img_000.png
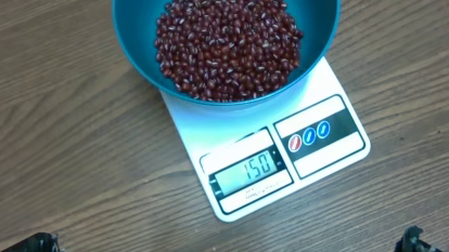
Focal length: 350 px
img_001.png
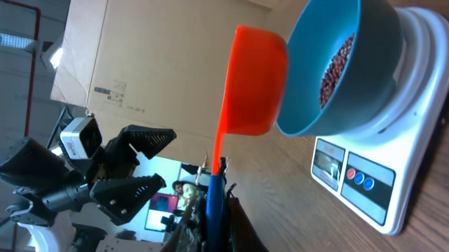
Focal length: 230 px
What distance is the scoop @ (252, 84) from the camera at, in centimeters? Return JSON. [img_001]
{"result_cm": 10.7}
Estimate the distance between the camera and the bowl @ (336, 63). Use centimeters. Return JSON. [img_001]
{"result_cm": 29.2}
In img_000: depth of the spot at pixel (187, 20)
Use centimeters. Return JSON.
{"result_cm": 31.3}
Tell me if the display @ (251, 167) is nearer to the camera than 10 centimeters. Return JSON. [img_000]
{"result": false}
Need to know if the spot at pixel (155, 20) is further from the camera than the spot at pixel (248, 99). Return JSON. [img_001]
{"result": true}
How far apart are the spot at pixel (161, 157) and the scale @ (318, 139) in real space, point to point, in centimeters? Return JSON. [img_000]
{"result_cm": 14.5}
